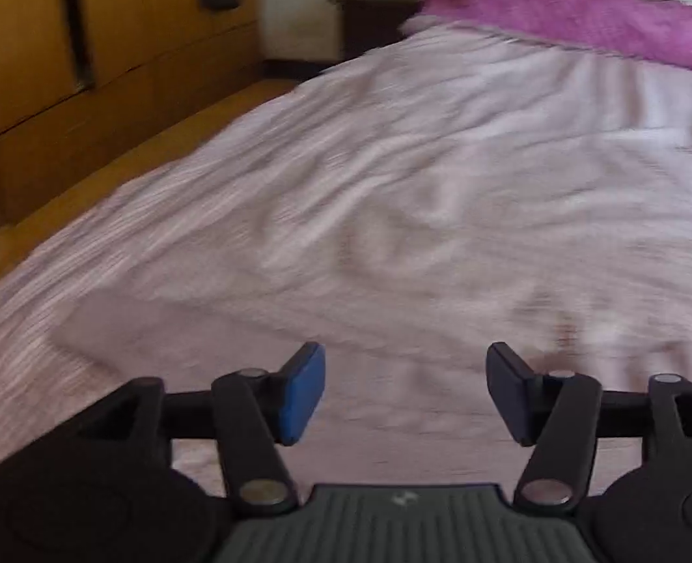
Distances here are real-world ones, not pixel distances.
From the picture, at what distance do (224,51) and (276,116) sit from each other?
1.693 meters

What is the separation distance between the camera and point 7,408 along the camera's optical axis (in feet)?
0.994

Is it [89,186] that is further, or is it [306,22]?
[306,22]

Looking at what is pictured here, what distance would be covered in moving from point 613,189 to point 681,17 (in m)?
1.103

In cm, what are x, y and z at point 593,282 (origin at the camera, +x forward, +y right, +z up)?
(38.0, 21.3, -0.4)

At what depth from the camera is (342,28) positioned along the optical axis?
70.26 inches

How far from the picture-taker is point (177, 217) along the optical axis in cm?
50.3

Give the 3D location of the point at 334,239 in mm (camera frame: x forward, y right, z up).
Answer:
(456, -11, 40)

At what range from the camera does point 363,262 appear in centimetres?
42.3

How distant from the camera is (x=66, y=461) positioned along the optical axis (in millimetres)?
66

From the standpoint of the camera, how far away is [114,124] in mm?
1741

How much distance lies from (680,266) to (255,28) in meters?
2.442

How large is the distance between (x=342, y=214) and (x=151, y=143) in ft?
5.686

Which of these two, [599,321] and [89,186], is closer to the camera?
[599,321]

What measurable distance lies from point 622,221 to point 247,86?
2307mm

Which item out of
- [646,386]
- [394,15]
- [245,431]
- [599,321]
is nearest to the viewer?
[245,431]

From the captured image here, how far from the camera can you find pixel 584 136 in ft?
2.108

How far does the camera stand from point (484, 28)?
1188 millimetres

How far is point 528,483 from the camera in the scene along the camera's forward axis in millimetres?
64

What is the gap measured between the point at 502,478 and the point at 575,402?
0.643 feet

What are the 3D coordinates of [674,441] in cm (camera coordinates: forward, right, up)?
(6.5, 5.4, -2.9)

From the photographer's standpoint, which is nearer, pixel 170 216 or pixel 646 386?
pixel 646 386

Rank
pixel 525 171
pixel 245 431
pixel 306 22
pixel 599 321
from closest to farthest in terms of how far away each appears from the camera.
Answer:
pixel 245 431 → pixel 599 321 → pixel 525 171 → pixel 306 22
